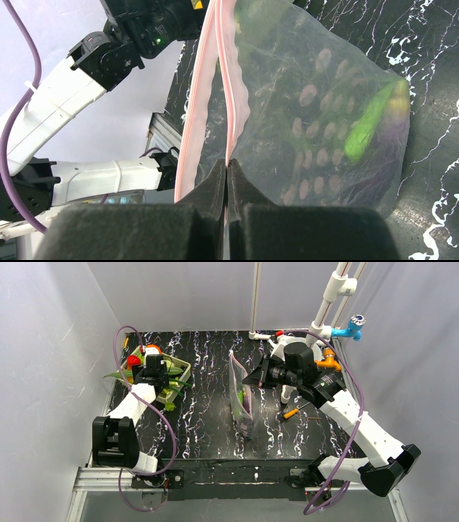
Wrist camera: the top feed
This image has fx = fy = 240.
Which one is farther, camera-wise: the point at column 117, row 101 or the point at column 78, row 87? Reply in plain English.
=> Of the point at column 117, row 101 and the point at column 78, row 87, the more remote from the camera is the point at column 117, row 101.
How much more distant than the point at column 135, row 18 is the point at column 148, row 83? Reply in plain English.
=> Along the optical axis, the point at column 148, row 83 is offset behind the point at column 135, row 18 by 45.0 centimeters.
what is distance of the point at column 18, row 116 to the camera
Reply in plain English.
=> Along the camera's viewing axis, the point at column 18, row 116 is 31.3 centimeters out.
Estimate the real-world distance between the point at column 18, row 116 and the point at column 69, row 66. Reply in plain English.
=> The direct distance between the point at column 18, row 116 and the point at column 69, row 66 works out to 9.4 centimeters.
